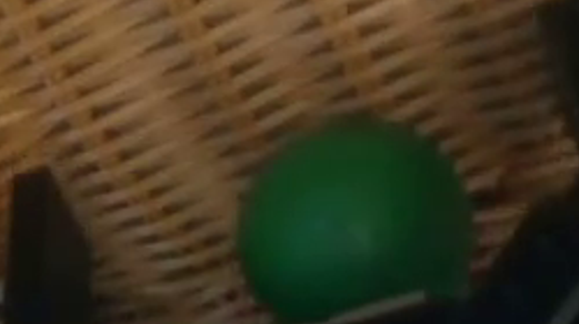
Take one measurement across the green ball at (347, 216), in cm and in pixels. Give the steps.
Physical size ≈ 4.2 cm
Endpoints: (237, 239), (464, 192)
Size in the image = sqrt((464 - 237)^2 + (239 - 192)^2) = 232 px
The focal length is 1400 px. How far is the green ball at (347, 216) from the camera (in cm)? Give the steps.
Distance = focal length * physical size / size in the image = 1400 * 4.2 / 232 = 25.3 cm
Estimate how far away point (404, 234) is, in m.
0.245
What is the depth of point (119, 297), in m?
0.306
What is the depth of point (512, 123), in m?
0.271
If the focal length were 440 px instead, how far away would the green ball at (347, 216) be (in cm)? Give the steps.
Distance = focal length * physical size / size in the image = 440 * 4.2 / 232 = 8.0 cm
